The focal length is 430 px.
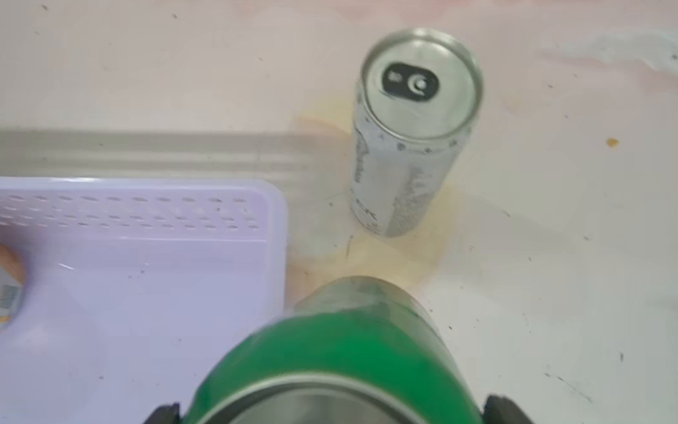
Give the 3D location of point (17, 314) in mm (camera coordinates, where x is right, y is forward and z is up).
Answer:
(-222, 299, -65)

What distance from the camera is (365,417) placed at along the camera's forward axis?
7.3cm

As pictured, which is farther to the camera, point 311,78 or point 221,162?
point 311,78

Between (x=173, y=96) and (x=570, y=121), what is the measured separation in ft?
1.057

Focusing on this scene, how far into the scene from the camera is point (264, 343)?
0.083m

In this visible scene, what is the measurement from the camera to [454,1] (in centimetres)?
37.9

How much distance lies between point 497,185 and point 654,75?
16.7 cm

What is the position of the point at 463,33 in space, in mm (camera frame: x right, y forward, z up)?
(108, 369, 146)

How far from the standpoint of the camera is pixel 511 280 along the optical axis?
30.9cm

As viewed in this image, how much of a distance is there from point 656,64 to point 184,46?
1.312ft

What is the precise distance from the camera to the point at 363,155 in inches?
8.34

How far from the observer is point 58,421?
280mm

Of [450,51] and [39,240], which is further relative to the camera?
[39,240]

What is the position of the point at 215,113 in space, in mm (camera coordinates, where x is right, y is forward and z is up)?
(-101, 347, 76)

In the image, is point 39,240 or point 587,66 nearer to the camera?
point 39,240

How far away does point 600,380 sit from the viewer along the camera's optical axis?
0.290 m

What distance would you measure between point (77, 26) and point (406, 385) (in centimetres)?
42.6

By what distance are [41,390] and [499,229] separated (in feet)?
1.070

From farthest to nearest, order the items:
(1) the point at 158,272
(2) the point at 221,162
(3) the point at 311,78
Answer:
(3) the point at 311,78 > (2) the point at 221,162 > (1) the point at 158,272

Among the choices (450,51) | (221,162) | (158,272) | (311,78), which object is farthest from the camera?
(311,78)

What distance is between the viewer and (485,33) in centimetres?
36.8

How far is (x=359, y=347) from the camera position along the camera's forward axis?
0.258 feet

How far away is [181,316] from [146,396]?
0.049m
